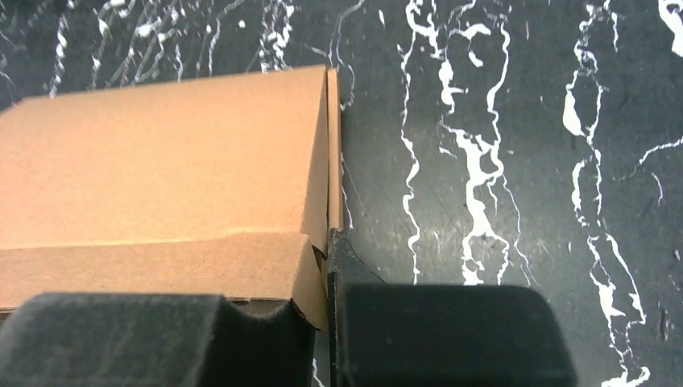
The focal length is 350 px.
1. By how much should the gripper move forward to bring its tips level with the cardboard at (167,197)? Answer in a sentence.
For the fingertips to be even with the cardboard at (167,197), the arm must advance 1.4 cm.
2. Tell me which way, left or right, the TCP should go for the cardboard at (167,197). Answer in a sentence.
Relative to my fingers, the cardboard at (167,197) is on my left.
